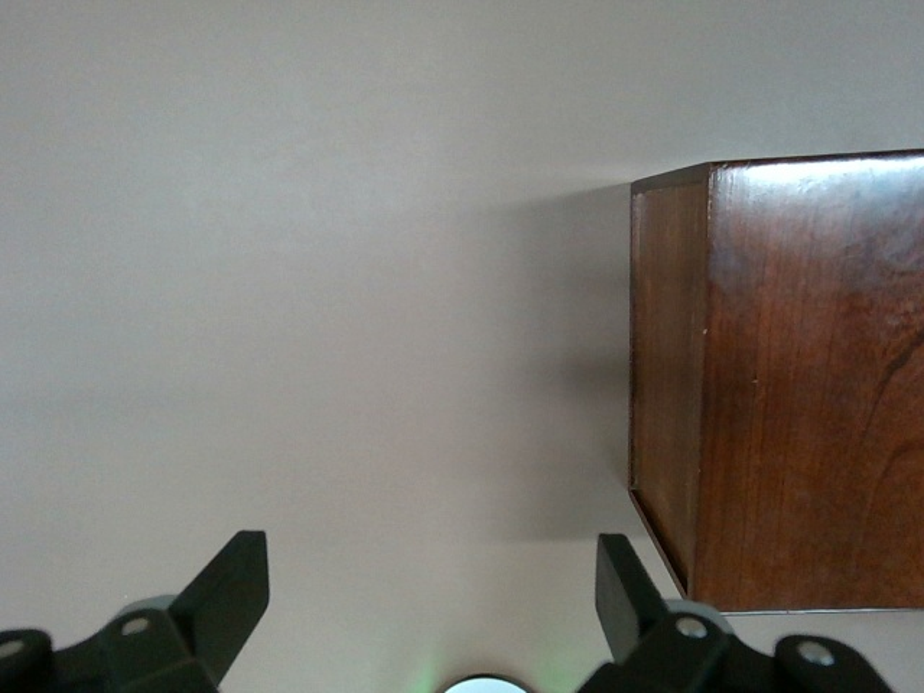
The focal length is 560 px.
find the forward offset of the block at <777, 425> from the fingertips along the gripper's axis
Answer: 0.243 m.
Which way must you shift to be aligned with the block at <777, 425>: left or right?
Answer: Right.
